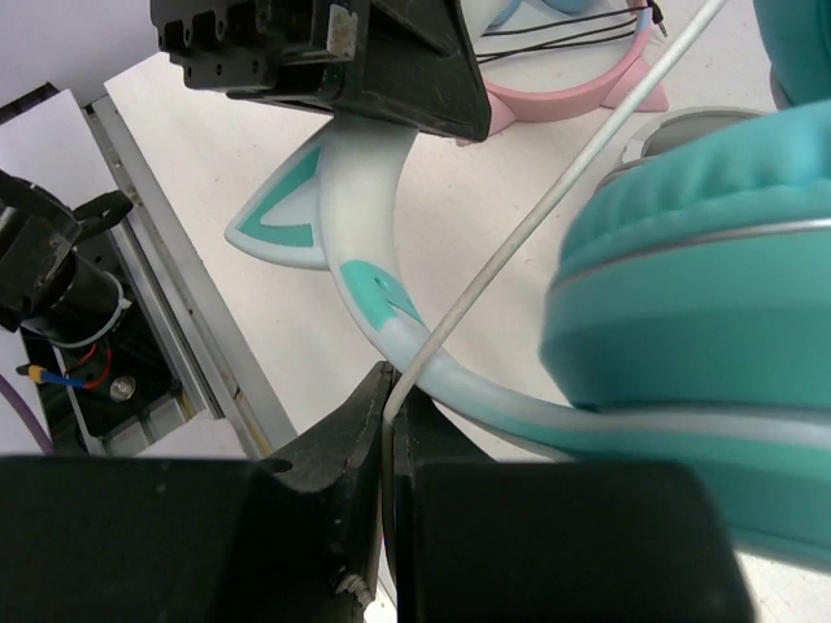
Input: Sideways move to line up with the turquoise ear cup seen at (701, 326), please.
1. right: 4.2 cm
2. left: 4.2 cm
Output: 1
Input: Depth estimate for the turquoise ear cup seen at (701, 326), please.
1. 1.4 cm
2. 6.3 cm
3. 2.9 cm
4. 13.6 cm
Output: 2
